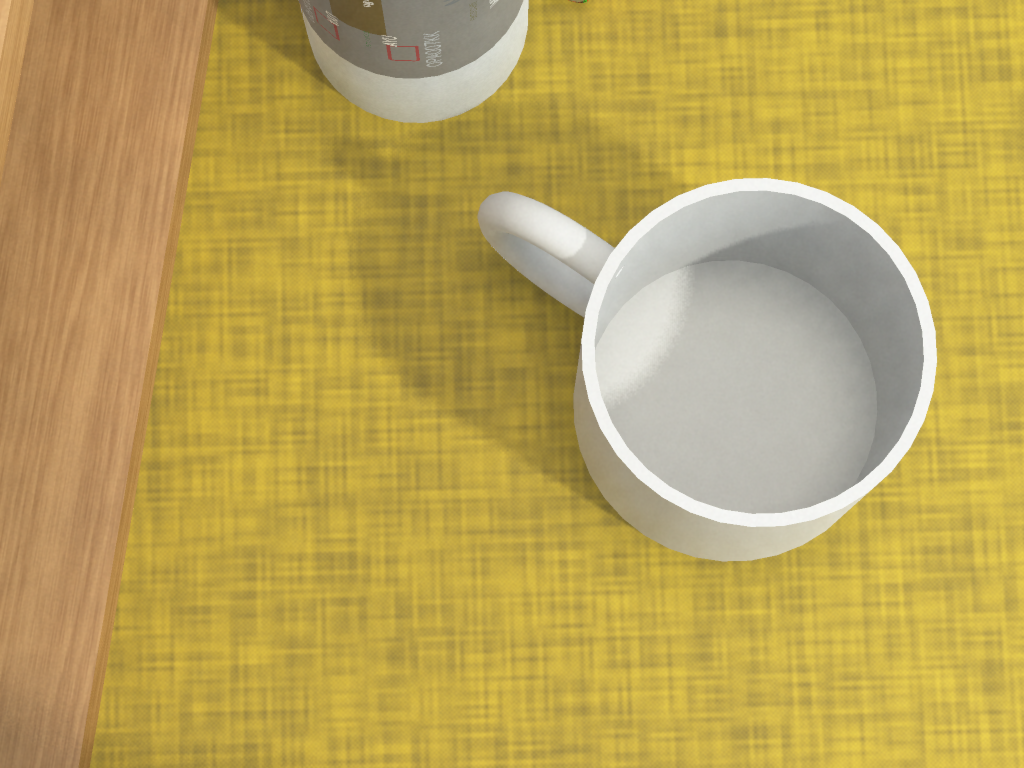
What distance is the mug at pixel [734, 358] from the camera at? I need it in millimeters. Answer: About 634 millimeters.
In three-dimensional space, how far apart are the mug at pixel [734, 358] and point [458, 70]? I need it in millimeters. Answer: About 104 millimeters.
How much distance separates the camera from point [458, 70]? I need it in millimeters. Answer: About 612 millimeters.
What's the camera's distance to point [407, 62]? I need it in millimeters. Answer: About 597 millimeters.
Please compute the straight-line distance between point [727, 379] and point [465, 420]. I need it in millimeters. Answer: About 69 millimeters.
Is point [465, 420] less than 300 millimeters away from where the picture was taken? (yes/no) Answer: No.
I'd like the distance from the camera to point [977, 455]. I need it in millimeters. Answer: About 634 millimeters.
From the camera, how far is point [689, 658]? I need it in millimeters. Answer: About 624 millimeters.
